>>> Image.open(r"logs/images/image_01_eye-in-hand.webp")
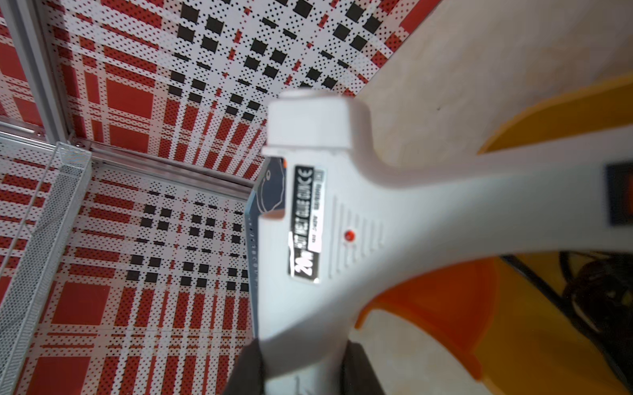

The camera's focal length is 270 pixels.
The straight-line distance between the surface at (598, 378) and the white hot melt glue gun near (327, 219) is 19.4 centimeters.
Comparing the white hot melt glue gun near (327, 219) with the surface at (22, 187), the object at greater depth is the surface at (22, 187).
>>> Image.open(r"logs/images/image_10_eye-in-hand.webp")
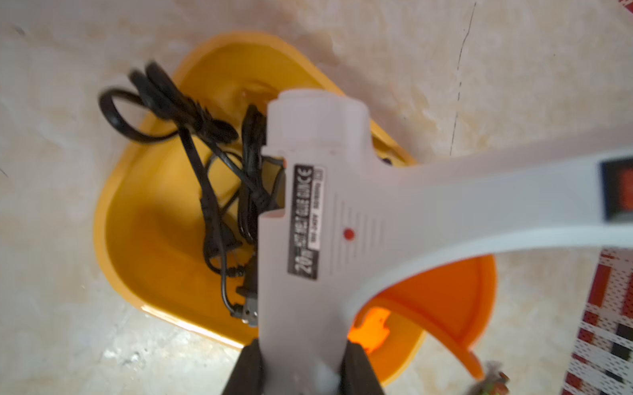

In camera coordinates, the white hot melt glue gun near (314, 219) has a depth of 6.6 centimeters.
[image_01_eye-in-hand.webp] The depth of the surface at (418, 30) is 37.0 centimeters.
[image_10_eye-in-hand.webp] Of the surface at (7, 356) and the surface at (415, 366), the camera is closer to the surface at (7, 356).
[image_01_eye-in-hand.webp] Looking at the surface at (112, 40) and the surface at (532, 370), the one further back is the surface at (112, 40).
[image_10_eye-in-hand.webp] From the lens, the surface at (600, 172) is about 5.1 centimeters away.
